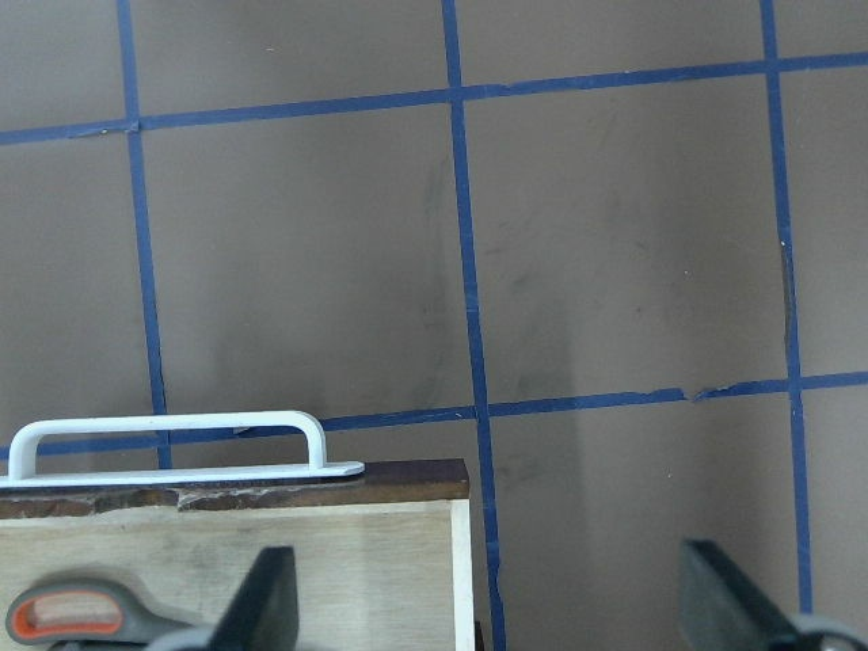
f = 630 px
Along the gripper's pointing direction, would the handle at column 22, row 450 lie beyond a 5 in advance?
Answer:
yes
How far to the left or right of where the gripper is pointing is the handle at column 22, row 450? I need it in inches. A rough figure will do.
Answer:
11 to the left
